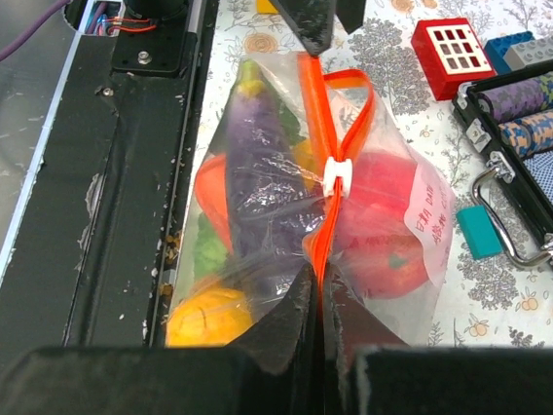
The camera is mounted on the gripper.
How far does the camera sit from pixel (149, 309)? Use inches.
Answer: I'd estimate 14.1 in.
Distance between pixel (149, 309) and pixel (339, 287) please
Use inches.
Answer: My estimate is 11.0 in.
Could you tell me how far apart pixel (92, 292) and pixel (41, 66) really are? Use inches.
Answer: Looks like 10.3 in.
Depth reading at pixel (199, 318)? Use inches.
Answer: Looks like 7.2 in.
